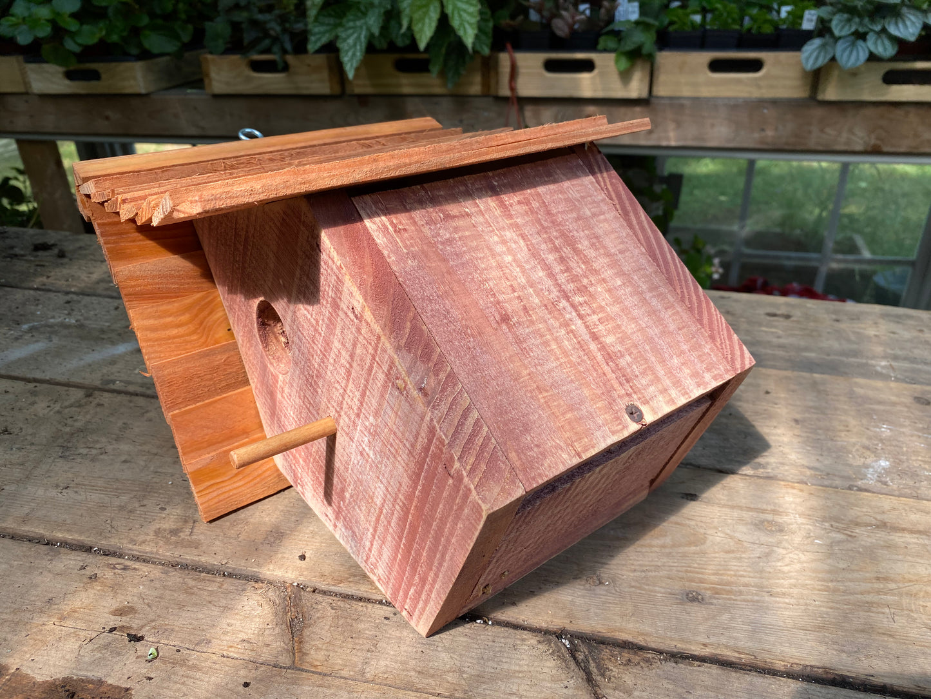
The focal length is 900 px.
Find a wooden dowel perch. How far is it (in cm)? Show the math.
Position in the image: (282, 442)
Edges: (230, 460), (335, 423)
Size in pixels = sqrt((335 - 230)^2 + (460 - 423)^2) = 111 px
Physical size: about 4.9 cm
Distance from the camera = focal length * physical size / size in pixels = 900 * 4.9 / 111 = 39.7 cm
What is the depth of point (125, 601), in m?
0.420
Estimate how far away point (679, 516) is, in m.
0.482
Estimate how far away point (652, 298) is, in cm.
42.9
